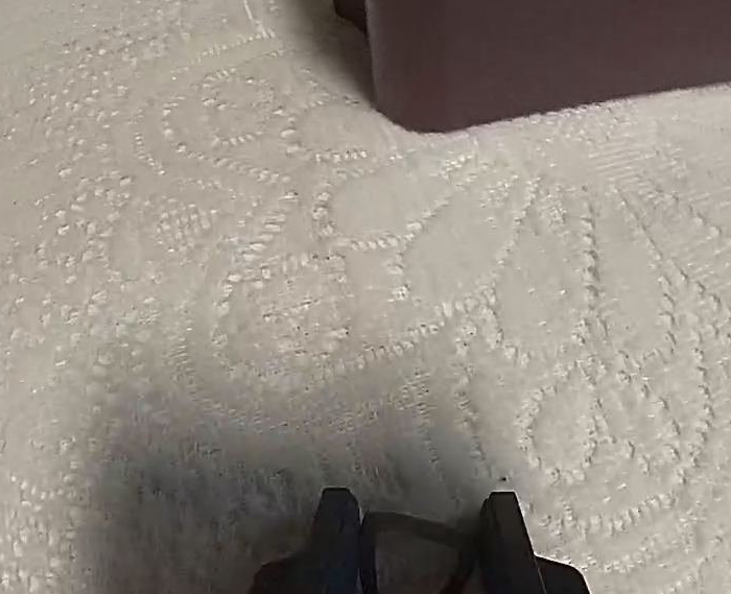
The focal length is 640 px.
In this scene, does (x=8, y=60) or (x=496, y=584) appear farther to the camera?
(x=8, y=60)

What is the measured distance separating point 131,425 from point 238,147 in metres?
0.08

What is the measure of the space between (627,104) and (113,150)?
0.15 metres

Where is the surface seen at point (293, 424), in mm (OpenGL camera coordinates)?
(-16, -27, -136)

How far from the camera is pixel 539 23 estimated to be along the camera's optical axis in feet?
0.47

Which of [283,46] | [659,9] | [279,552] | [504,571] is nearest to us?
[504,571]

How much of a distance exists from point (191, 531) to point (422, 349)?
0.211 ft

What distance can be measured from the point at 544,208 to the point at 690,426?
6.6 cm

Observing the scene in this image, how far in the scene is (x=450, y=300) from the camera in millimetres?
148

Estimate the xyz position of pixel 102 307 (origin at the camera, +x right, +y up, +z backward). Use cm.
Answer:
(-6.6, -0.2, -15.2)

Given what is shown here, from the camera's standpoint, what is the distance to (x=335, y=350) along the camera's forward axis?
14.3 cm

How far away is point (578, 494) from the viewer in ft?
0.41

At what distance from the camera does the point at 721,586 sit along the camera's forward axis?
112mm

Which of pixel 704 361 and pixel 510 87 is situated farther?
pixel 510 87

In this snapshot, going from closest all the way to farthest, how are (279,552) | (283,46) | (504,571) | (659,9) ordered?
(504,571), (279,552), (659,9), (283,46)

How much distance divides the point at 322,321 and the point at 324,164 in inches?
1.82

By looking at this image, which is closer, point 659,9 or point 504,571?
point 504,571

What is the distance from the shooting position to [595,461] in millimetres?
127

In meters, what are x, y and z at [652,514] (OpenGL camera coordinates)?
(0.061, -0.046, -0.121)

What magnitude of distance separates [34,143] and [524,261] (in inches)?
6.03

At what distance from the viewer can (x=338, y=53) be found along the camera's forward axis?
191 millimetres

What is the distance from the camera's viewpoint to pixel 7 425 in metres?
0.14

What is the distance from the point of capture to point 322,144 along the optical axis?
172 millimetres
